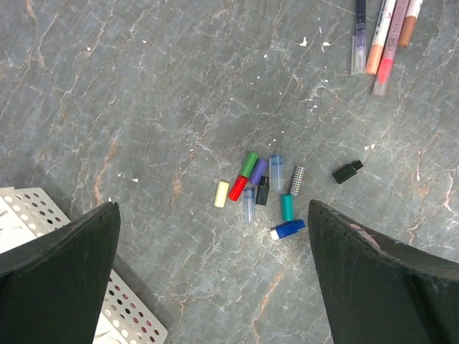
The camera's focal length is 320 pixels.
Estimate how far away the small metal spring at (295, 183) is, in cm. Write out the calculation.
Actual span: about 3.6 cm
Edge pixels: (293, 196), (300, 166)
Span in the image = sqrt((300 - 293)^2 + (196 - 166)^2) = 31 px
Distance = focal length * actual span / span in the image = 320 * 3.6 / 31 = 37.2 cm
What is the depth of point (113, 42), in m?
0.419
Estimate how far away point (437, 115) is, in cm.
35.0
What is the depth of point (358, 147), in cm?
36.7
